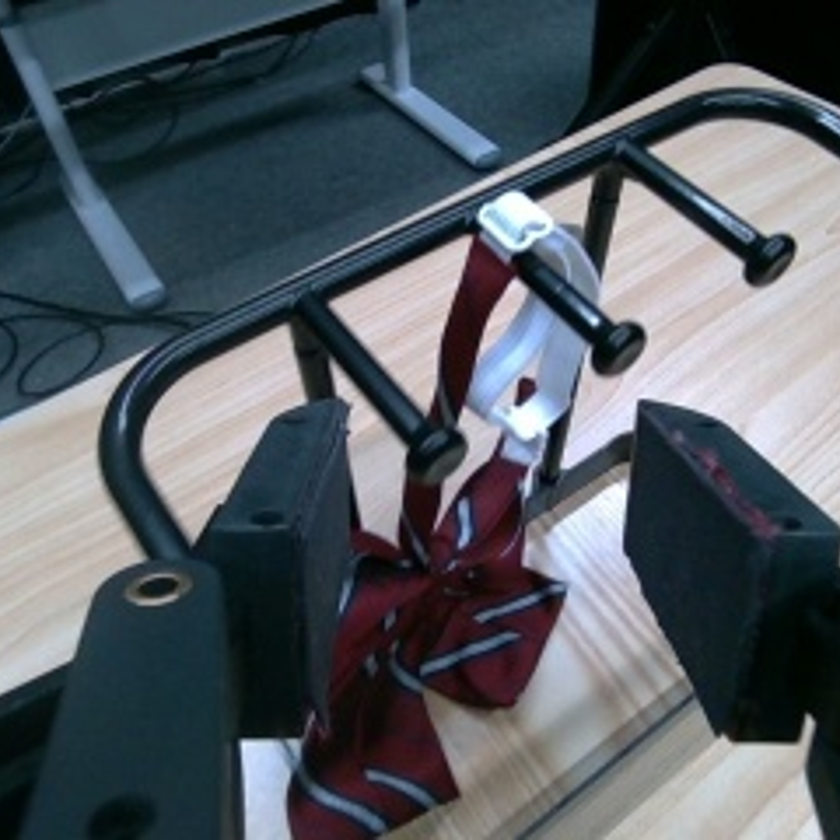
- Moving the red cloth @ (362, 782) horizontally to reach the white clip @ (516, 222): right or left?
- right
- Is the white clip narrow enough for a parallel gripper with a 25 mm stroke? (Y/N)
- Y
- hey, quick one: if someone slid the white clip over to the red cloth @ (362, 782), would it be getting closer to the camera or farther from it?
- farther
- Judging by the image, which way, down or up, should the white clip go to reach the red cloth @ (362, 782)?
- down
